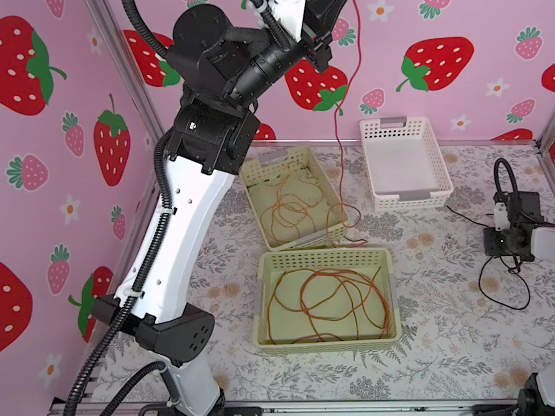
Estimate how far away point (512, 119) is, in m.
1.214
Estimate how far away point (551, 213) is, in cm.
107.5
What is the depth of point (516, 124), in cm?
122.5
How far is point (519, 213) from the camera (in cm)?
79.5
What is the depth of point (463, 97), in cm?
115.1
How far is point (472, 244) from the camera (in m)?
1.011
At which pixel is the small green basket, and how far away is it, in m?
(294, 201), 1.094 m
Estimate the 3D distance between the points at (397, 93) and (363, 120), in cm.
12.5
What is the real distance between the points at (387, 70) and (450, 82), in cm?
18.3
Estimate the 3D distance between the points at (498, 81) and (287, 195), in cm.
67.0
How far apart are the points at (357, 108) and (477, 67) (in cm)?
34.6
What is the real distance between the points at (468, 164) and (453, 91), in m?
0.224
